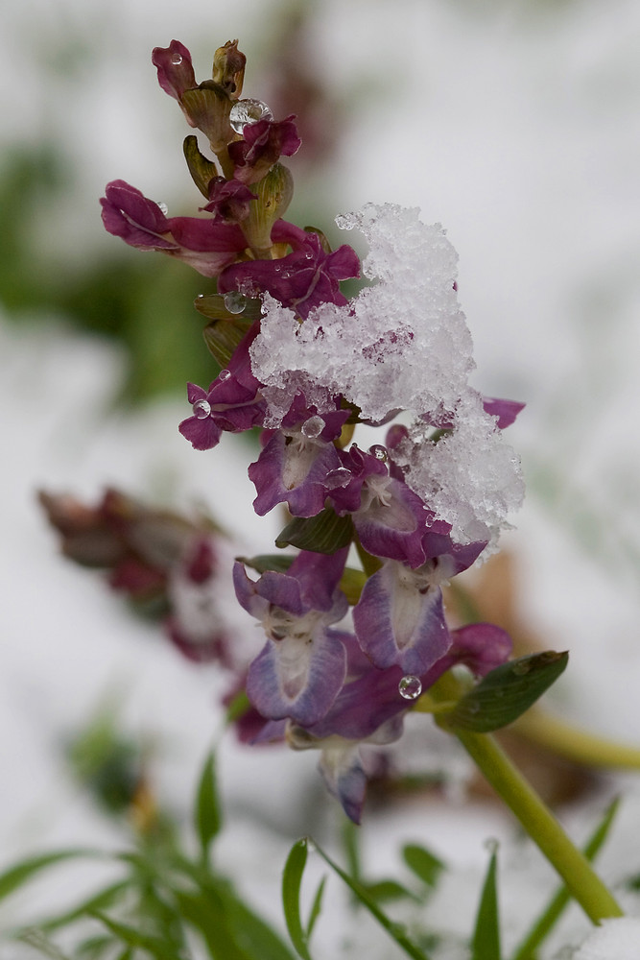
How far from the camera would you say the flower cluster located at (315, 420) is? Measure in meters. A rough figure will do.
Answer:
0.12
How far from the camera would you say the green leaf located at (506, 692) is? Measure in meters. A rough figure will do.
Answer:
0.13
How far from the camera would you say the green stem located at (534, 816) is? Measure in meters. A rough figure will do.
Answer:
0.13
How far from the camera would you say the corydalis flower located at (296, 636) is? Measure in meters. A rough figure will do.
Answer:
0.13
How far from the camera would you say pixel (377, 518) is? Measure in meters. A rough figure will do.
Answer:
0.12
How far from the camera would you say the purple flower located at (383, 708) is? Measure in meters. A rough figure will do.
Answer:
0.13
